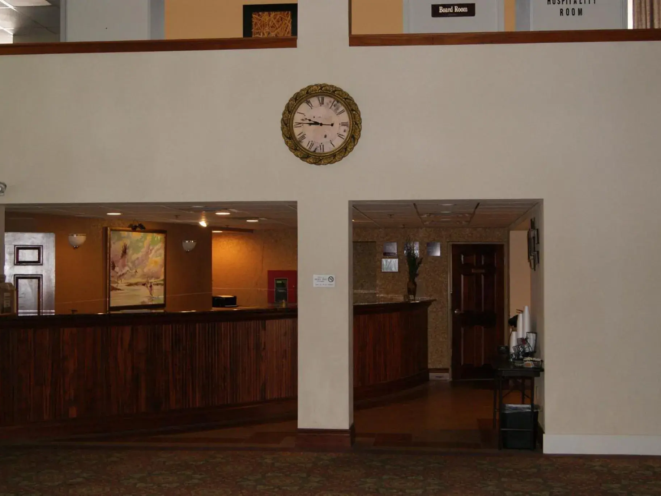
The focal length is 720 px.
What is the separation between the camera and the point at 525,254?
442 inches

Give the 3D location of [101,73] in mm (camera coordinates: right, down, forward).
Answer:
(-2076, -1585, 6506)

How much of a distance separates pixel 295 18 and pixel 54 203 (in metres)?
3.53

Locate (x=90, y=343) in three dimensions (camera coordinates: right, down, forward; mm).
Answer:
(-2354, 932, 7025)

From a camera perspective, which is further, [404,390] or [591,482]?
[404,390]

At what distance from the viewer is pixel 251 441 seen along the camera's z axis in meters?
6.76

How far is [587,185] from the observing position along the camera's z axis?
20.0ft

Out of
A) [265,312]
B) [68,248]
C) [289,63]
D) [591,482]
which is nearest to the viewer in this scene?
[591,482]

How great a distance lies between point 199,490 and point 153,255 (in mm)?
6291

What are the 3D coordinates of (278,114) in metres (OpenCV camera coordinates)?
(-0.46, -1.18, 6.35)

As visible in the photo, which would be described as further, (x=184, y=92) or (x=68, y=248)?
(x=68, y=248)

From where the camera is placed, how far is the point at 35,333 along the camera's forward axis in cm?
682

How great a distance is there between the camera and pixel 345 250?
6.29 metres

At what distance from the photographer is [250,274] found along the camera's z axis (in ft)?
44.4

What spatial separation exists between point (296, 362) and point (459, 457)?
102 inches

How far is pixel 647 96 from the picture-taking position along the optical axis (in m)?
6.06

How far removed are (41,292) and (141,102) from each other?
13.4 feet

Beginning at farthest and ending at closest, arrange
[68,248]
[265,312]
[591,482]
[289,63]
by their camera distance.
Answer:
1. [68,248]
2. [265,312]
3. [289,63]
4. [591,482]

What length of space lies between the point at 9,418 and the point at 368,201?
392 centimetres

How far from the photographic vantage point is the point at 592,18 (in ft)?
21.0

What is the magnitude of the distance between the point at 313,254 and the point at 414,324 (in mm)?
4142

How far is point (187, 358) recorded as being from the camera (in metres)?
7.51

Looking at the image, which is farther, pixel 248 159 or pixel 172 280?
pixel 172 280
